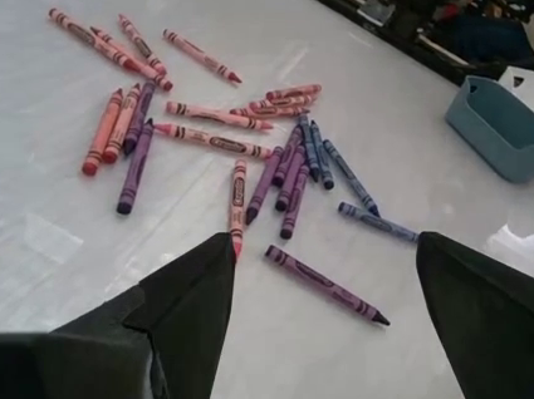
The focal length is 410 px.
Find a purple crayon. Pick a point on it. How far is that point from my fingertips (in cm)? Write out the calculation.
Where the fingertips would meet: pixel (325, 251), depth ≈ 11.0 cm
Purple crayon: pixel (283, 260), depth ≈ 24.0 cm
Ahead = object depth - fingertip depth = 24.0 - 11.0 = 13.0 cm
Right of the fingertips ≈ -1.3 cm
Down from the fingertips ≈ 2.8 cm
Straight-line distance = sqrt(ahead^2 + right^2 + down^2) = sqrt(13.0^2 + (-1.3)^2 + 2.8^2) = 13.4 cm
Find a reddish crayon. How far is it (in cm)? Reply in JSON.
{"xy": [113, 107], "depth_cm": 25.8}
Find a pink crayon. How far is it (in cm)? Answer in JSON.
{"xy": [191, 50], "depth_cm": 36.6}
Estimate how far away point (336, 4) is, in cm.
61.9
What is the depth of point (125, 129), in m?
0.248
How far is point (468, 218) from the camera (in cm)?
38.8
